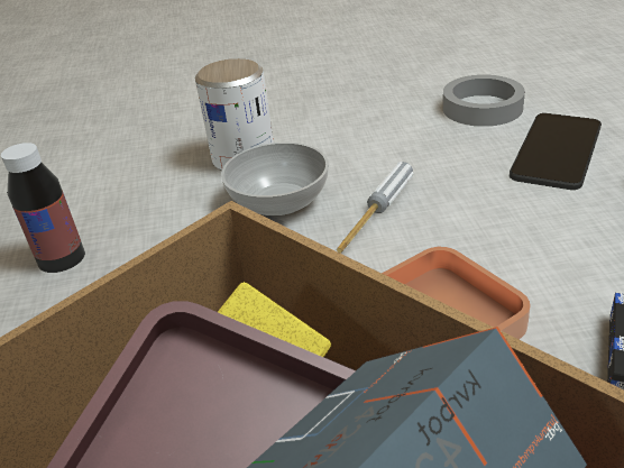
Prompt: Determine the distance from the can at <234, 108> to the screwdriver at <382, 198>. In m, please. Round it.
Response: 0.19

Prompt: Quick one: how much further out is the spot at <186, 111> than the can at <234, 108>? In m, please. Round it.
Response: 0.20

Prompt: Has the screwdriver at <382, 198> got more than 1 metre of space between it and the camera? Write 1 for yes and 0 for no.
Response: 0

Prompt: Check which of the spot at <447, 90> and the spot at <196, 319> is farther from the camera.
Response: spot at <447, 90>

